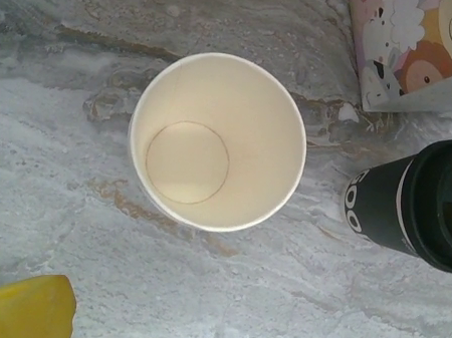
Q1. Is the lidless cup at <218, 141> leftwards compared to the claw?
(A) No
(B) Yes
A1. (B) Yes

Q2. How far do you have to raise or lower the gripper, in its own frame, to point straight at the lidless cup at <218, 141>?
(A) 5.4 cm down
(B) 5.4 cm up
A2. (A) 5.4 cm down

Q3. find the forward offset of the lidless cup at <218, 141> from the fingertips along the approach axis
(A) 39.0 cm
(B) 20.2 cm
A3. (B) 20.2 cm

